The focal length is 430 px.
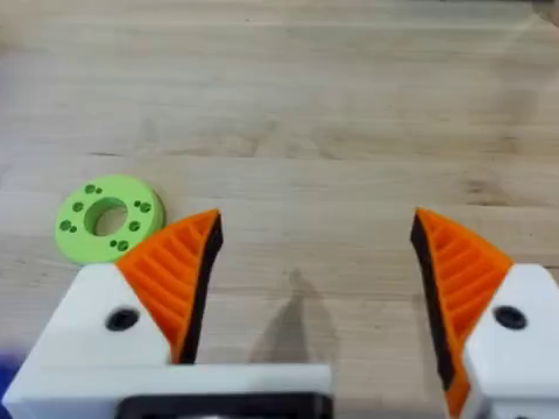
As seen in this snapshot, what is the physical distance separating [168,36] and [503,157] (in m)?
0.265

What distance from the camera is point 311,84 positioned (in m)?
0.307

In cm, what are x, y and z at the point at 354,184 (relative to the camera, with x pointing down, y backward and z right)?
(-1.6, -26.1, 4.7)

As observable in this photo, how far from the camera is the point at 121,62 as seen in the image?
0.329 metres

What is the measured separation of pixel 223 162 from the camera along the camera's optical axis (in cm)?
27.6

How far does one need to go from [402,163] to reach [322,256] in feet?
0.273

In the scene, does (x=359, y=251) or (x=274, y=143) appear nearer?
(x=359, y=251)

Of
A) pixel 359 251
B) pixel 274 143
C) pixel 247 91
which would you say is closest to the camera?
pixel 359 251

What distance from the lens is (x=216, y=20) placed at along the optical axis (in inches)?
13.70

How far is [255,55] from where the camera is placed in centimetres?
32.6

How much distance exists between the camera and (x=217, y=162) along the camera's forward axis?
0.908 feet

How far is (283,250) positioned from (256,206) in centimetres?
3.4

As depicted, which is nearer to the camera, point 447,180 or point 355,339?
point 355,339

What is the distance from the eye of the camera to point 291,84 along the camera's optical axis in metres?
0.308

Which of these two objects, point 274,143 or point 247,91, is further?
point 247,91

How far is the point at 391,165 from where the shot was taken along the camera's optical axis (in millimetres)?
266

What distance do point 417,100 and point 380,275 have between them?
5.37 inches

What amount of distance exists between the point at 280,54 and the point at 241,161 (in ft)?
0.339

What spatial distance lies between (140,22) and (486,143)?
0.925 ft

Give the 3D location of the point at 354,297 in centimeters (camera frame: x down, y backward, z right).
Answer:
(4.7, -22.5, 4.0)

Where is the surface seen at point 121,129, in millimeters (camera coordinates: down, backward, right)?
(-54, -296, -107)

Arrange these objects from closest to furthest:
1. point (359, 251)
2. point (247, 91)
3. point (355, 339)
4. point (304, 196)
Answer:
point (355, 339)
point (359, 251)
point (304, 196)
point (247, 91)

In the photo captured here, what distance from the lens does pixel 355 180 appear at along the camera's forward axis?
26.2 cm
